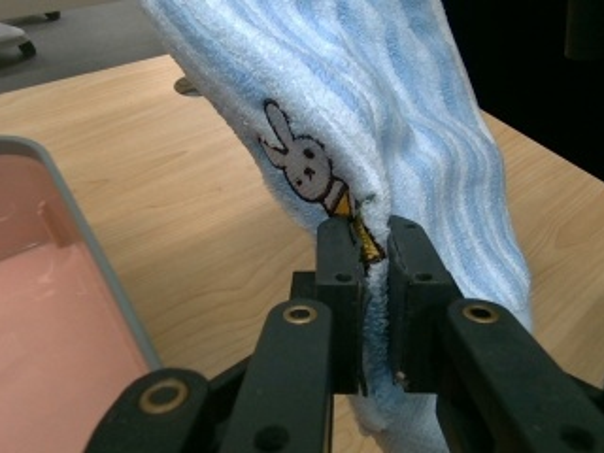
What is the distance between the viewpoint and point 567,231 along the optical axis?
1.112ft

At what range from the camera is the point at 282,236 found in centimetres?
32.4

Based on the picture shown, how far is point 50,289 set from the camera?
28.3 centimetres

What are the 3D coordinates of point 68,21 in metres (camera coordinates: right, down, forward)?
(-1.024, -0.904, 1.855)

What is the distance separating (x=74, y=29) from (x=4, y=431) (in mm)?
2019

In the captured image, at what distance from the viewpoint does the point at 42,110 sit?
1.387 ft

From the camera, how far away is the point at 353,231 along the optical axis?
10.5cm

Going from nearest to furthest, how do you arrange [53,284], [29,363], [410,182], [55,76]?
1. [410,182]
2. [29,363]
3. [53,284]
4. [55,76]

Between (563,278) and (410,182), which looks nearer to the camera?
(410,182)

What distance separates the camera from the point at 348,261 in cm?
8.6

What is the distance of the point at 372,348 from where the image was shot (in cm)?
9.5

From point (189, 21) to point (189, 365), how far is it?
0.205m

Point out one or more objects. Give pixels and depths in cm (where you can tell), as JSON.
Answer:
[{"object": "small orange carrot motif", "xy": [361, 236], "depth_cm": 10.4}, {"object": "embroidered rabbit", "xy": [302, 168], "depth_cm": 11.3}, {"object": "pink tray", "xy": [10, 312], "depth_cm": 27.1}, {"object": "terry cloth", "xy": [378, 114]}]

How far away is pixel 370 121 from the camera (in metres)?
0.112

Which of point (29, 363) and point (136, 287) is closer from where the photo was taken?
point (29, 363)

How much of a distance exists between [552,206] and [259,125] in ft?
1.128

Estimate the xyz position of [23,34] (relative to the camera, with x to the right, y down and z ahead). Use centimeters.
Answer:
(-104.1, -71.9, 158.8)

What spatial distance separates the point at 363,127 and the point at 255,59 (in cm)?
3.2
